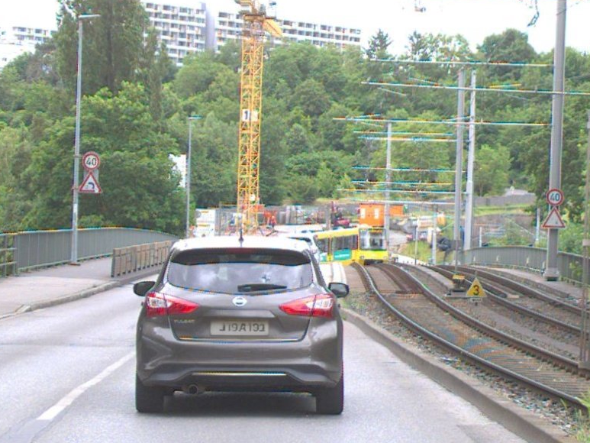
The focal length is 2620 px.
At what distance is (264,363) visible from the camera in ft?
68.8

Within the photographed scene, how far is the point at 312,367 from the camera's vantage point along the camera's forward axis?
20962 millimetres

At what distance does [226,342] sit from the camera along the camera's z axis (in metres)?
21.0

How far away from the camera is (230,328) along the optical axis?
69.4 feet

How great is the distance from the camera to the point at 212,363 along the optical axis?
825 inches

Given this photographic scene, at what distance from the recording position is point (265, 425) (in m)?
20.6
